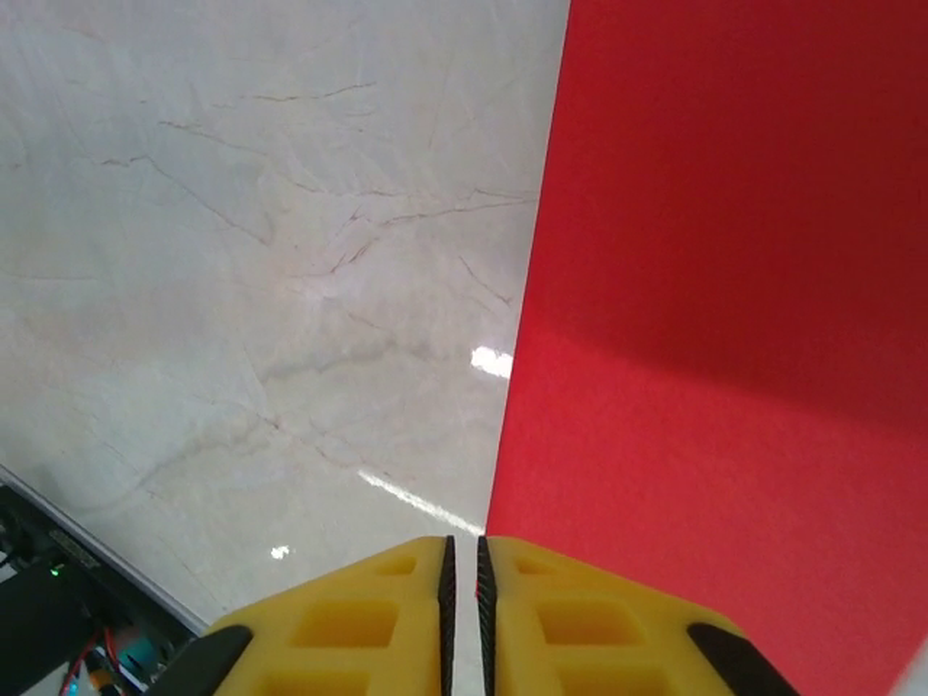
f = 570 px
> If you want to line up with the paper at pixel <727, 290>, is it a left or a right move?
right
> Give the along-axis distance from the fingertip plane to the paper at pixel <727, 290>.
around 3.9 centimeters
